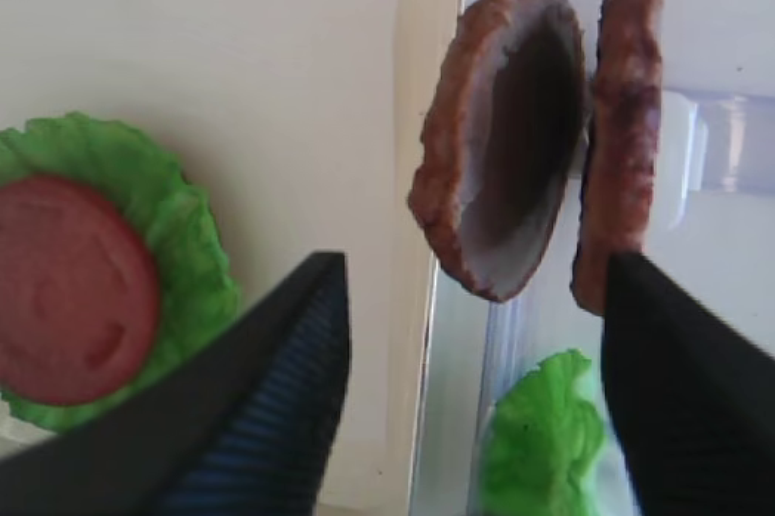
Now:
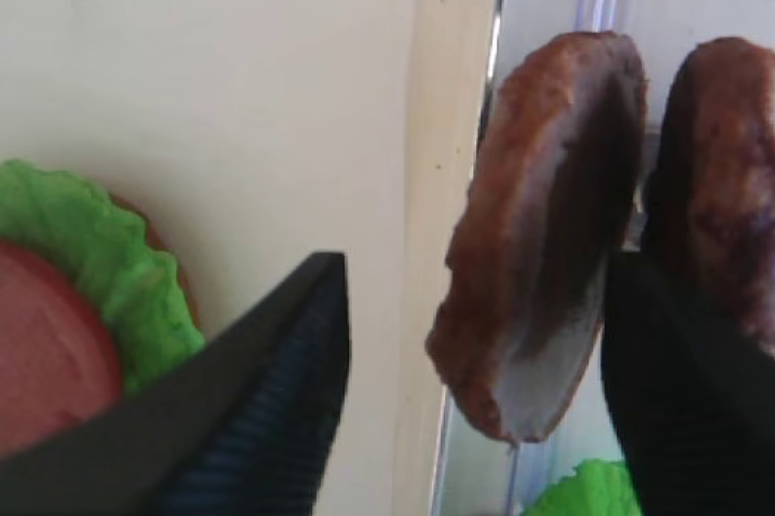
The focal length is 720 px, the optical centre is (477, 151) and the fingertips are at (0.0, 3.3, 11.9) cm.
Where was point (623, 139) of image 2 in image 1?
[561, 73]
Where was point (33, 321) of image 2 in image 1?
[87, 246]
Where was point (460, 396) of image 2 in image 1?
[432, 233]
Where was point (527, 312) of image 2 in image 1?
[480, 173]
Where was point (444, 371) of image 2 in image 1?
[420, 216]
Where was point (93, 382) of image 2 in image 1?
[138, 295]
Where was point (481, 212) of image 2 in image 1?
[444, 96]
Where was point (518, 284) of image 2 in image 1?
[472, 150]
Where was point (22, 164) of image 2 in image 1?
[81, 116]
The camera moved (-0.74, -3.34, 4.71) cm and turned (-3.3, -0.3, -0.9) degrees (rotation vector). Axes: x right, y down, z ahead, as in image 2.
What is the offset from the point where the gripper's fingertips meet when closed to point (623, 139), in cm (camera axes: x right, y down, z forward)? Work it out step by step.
Match in image 1: (561, 73)
Lens distortion: small
Corrected for the turn = (561, 73) rotated by (3.3, 0.3, 0.9) degrees = (567, 32)
Shift in y = 32 - 139 = -107 px
Pixels from centre = 32 - 151 = -119 px
Depth = (focal length × move down - pixels from centre × move ahead) / shift = (720 × (-3.34) - (-119) × 4.71) / (-107) = (-2404.8 - (-560.49)) / (-107) = -1844.31 / (-107) = 17.2 cm
Right of the camera = (x - centre x) × depth / focal length = (623 - 477) × 17.2 / 720 = 3.5 cm
Down from the camera = (y - centre y) × depth / focal length = (139 - 151) × 17.2 / 720 = -0.3 cm
From the fingertips = (right, down, depth) - fingertips = (3.5, -0.3, 17.2) - (0.0, 3.3, 11.9) = (3.5, -3.6, 5.3) cm
Would closing now pinch that exact spot? no
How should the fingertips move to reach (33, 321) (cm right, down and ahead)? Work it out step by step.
Match in image 1: (87, 246)
Lens distortion: small
Corrected for the turn = (87, 246) rotated by (3.3, 0.3, 0.9) degrees = (93, 198)
Shift in y = 198 - 321 = -123 px
Pixels from centre = 198 - 151 = 47 px
Depth = (focal length × move down - pixels from centre × move ahead) / shift = (720 × (-3.34) - 47 × 4.71) / (-123) = (-2404.8 - 221.37) / (-123) = -2626.17 / (-123) = 21.4 cm
Right of the camera = (x - centre x) × depth / focal length = (33 - 477) × 21.4 / 720 = -13.2 cm
Down from the camera = (y - centre y) × depth / focal length = (321 - 151) × 21.4 / 720 = 5.1 cm
From the fingertips = (right, down, depth) - fingertips = (-13.2, 5.1, 21.4) - (0.0, 3.3, 11.9) = (-13.2, 1.8, 9.5) cm
Would closing now pinch that exact spot? no
